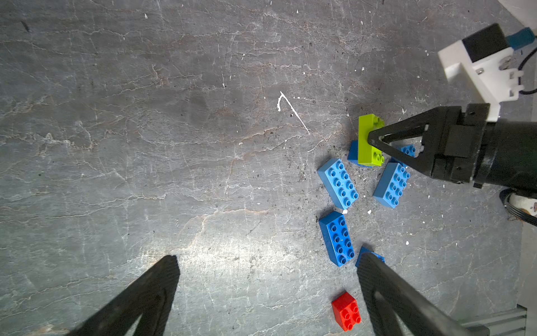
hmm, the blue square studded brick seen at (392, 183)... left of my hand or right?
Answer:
right
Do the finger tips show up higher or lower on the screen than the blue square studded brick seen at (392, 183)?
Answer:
lower
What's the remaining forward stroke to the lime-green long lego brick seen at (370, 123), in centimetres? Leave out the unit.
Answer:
18
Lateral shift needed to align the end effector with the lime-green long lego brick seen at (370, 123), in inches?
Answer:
5 right
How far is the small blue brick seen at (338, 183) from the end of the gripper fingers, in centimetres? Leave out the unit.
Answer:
20
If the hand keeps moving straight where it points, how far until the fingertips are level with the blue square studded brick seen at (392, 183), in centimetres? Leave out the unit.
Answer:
19
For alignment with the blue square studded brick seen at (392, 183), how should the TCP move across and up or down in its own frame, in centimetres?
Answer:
20 right, 8 down
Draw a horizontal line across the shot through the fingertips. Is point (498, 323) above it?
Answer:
no
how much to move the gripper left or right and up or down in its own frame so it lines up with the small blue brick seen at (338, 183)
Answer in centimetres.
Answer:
10 right, 6 down
